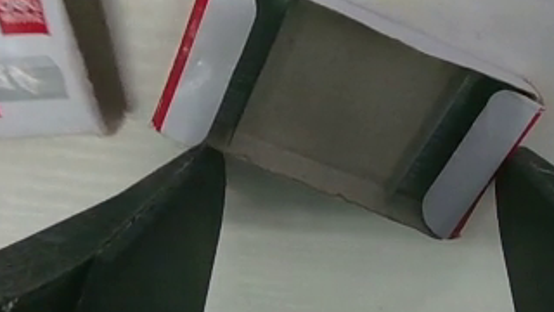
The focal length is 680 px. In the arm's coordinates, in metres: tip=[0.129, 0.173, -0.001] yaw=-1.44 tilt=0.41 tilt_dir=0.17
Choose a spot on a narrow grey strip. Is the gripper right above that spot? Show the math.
Narrow grey strip: pixel (16, 78)
Spot straight below the gripper: (358, 158)
Error right in the picture ~ -0.064 m
Error up in the picture ~ 0.025 m
Picture right, in the arm's axes = (cos(yaw), sin(yaw)) = (cos(-1.44), sin(-1.44)) = (0.130, -0.991)
Picture up, in the arm's axes = (-sin(yaw), cos(yaw)) = (0.991, 0.130)
Move = error right * picture right + error up * picture up = -0.064 * (0.130, -0.991) + 0.025 * (0.991, 0.130) = (0.016, 0.067) m
Goal = tip + move = (0.129, 0.173) + (0.016, 0.067) = (0.145, 0.240) m
Length of the move = sqrt(0.016**2 + 0.067**2) = 0.069 m
Lined up (within 0.02 m)? 0.069 >= 0.02, so no
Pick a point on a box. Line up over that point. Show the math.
Box: pixel (303, 84)
Spot straight below the gripper: (358, 158)
Error right in the picture ~ -0.011 m
Error up in the picture ~ 0.020 m
Picture right, in the arm's axes = (cos(yaw), sin(yaw)) = (cos(-1.44), sin(-1.44)) = (0.130, -0.991)
Picture up, in the arm's axes = (-sin(yaw), cos(yaw)) = (0.991, 0.130)
Move = error right * picture right + error up * picture up = -0.011 * (0.130, -0.991) + 0.020 * (0.991, 0.130) = (0.018, 0.014) m
Goal = tip + move = (0.129, 0.173) + (0.018, 0.014) = (0.147, 0.187) m
Length of the move = sqrt(0.018**2 + 0.014**2) = 0.023 m
Lined up before the move (within 0.02 m)? 0.023 >= 0.02, so no
